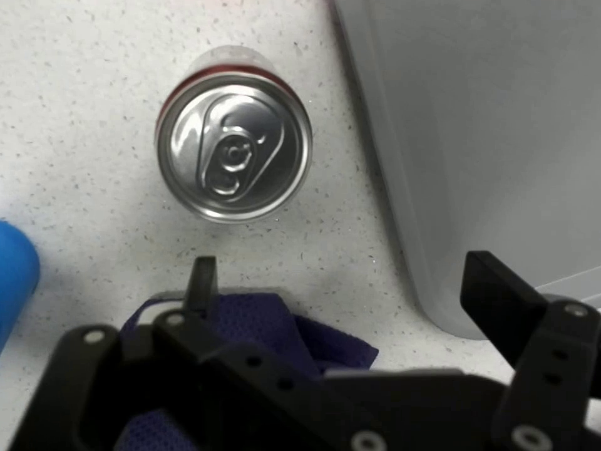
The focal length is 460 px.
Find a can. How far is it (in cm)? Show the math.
Location: (232, 124)
Opposite edges: (172, 92), (299, 188)
Apparent size = sqrt((299 - 172)**2 + (188 - 92)**2) = 159 px
Physical size ~ 5.5 cm
Distance from the camera = focal length * physical size / apparent size = 460 * 5.5 / 159 = 15.9 cm
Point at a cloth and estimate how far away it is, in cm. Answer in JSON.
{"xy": [318, 348], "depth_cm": 31.1}
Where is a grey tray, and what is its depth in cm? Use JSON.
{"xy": [504, 83], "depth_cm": 25.4}
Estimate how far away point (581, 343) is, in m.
0.095
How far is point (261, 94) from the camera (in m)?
0.150
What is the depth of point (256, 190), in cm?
16.4
